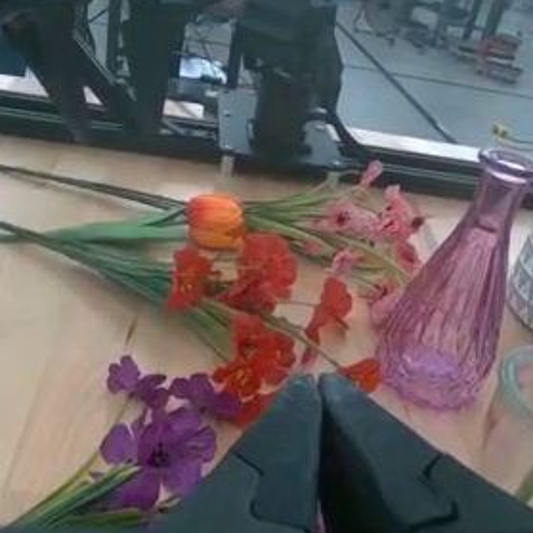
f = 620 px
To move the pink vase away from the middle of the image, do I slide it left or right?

right

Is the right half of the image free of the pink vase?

no

